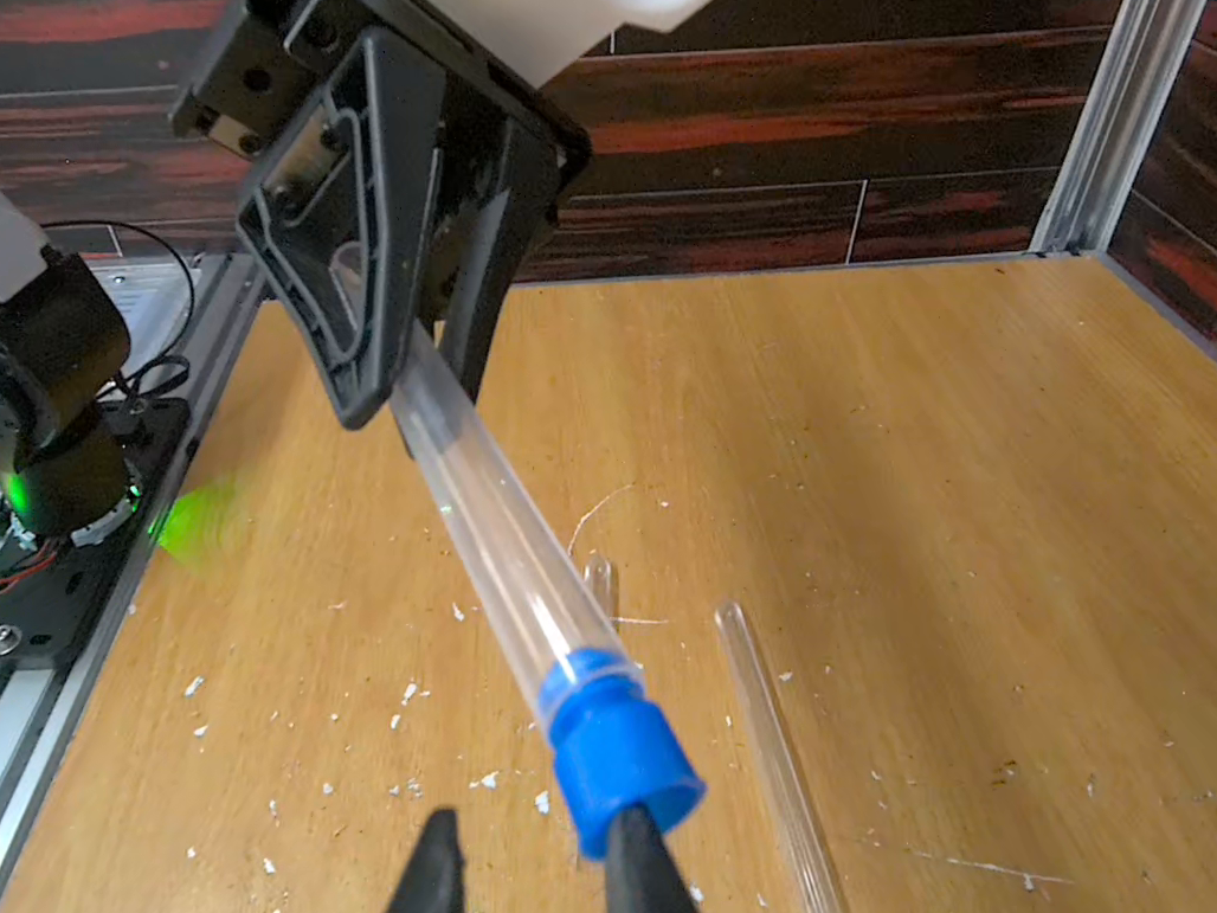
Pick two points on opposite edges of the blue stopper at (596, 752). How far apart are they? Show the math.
True size ≈ 1.5 cm
Opposite edges: (554, 771), (667, 721)
Apparent size = √((667 - 554)² + (771 - 721)²) = 124 px
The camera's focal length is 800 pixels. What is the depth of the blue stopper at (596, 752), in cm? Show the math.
Distance = focal length · true size / apparent size = 800 · 1.5 / 124 = 9.7 cm
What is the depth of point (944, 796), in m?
0.340
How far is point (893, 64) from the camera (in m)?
0.653
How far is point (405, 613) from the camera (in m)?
0.432
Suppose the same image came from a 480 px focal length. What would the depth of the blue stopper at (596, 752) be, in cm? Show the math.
Distance = focal length · true size / apparent size = 480 · 1.5 / 124 = 5.8 cm
